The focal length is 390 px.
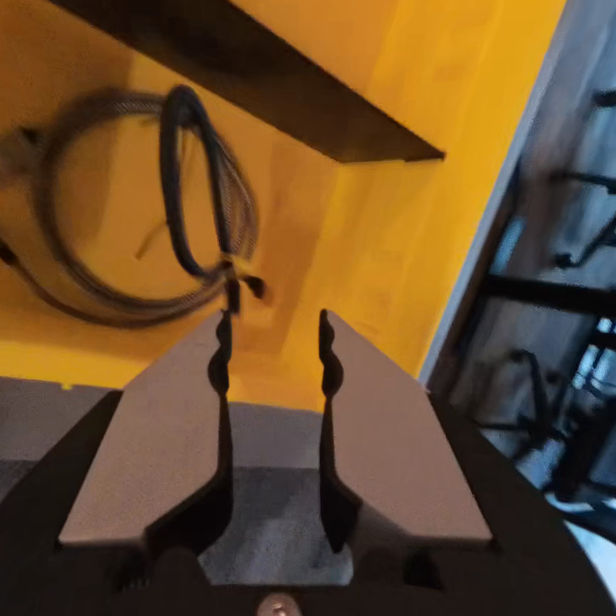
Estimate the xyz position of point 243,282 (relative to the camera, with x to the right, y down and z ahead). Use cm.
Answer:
(-4.1, -1.4, 23.9)

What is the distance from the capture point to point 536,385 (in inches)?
68.52

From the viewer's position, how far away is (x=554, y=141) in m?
1.60

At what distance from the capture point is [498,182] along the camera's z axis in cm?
30.5

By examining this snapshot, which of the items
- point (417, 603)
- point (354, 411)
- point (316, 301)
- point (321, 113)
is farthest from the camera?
point (316, 301)

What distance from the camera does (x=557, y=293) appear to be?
1332 millimetres

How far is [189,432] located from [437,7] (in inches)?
10.11

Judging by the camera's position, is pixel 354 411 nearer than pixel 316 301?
Yes

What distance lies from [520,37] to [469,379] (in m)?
1.62

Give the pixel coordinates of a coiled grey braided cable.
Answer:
(95, 288)

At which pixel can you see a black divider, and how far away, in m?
[195,28], 0.157 m

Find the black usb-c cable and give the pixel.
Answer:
[187,188]

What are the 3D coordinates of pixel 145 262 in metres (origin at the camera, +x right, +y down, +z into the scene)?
(-0.089, -0.023, 0.208)

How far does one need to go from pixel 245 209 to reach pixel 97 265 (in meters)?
0.09

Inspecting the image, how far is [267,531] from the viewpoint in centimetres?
130.2

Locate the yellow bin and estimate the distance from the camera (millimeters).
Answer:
(390, 38), 257 millimeters

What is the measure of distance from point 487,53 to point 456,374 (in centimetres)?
154.0

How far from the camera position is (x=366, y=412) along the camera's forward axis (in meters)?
0.09

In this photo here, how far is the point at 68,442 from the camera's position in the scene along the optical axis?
73mm

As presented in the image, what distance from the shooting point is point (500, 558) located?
0.06 meters

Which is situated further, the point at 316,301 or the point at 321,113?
the point at 316,301
